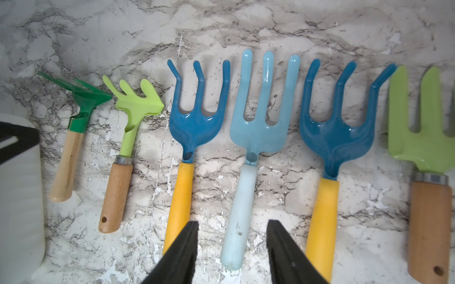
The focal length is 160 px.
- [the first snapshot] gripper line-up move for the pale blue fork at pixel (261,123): Right 3.6 centimetres, up 2.5 centimetres.
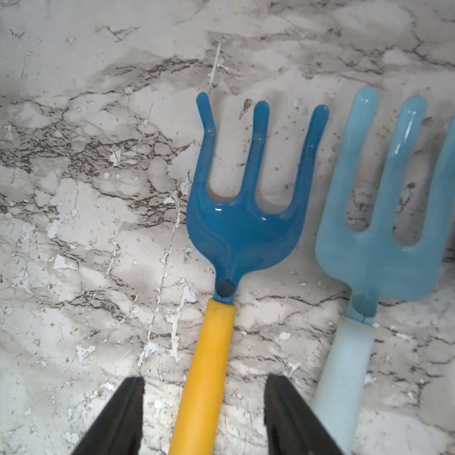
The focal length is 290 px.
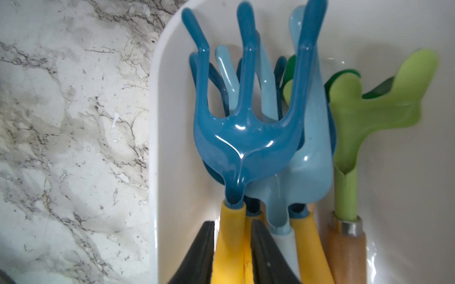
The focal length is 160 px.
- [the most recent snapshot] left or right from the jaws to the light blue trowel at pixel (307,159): Right.
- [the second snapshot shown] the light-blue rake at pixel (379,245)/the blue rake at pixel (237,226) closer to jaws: The blue rake.
